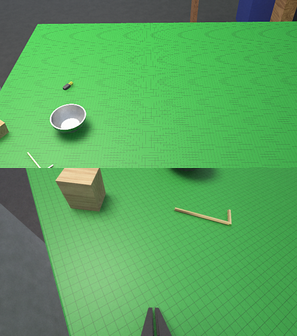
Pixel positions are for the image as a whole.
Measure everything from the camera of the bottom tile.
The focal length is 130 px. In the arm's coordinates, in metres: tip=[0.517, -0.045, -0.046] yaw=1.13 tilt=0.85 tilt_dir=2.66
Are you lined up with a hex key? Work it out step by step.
Hex key: pixel (207, 217)
Going straight down, the gripper lands at: (153, 309)
Error right in the picture ≈ 0.081 m
Error up in the picture ≈ 0.124 m
Picture right, in the arm's axes = (cos(yaw), sin(yaw)) = (cos(1.13), sin(1.13)) = (0.427, 0.904)
Picture up, in the arm's axes = (-sin(yaw), cos(yaw)) = (-0.904, 0.427)
Move = error right × picture right + error up × picture up = 0.081 × (0.427, 0.904) + 0.124 × (-0.904, 0.427) = (-0.078, 0.126) m
Goal = tip + move = (0.517, -0.045) + (-0.078, 0.126) = (0.439, 0.081) m
Length of the move = √((-0.078)² + 0.126²) = 0.148 m
Lined up (within 0.02 m)? 0.148 ≥ 0.02, so no
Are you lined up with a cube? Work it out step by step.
Cube: pixel (82, 188)
Going straight down, the gripper lands at: (153, 309)
Error right in the picture ≈ -0.087 m
Error up in the picture ≈ 0.126 m
Picture right, in the arm's axes = (cos(yaw), sin(yaw)) = (cos(1.13), sin(1.13)) = (0.427, 0.904)
Picture up, in the arm's axes = (-sin(yaw), cos(yaw)) = (-0.904, 0.427)
Move = error right × picture right + error up × picture up = -0.087 × (0.427, 0.904) + 0.126 × (-0.904, 0.427) = (-0.151, -0.025) m
Goal = tip + move = (0.517, -0.045) + (-0.151, -0.025) = (0.366, -0.070) m
Length of the move = √((-0.151)² + (-0.025)²) = 0.153 m
Lined up (within 0.02 m)? 0.153 ≥ 0.02, so no
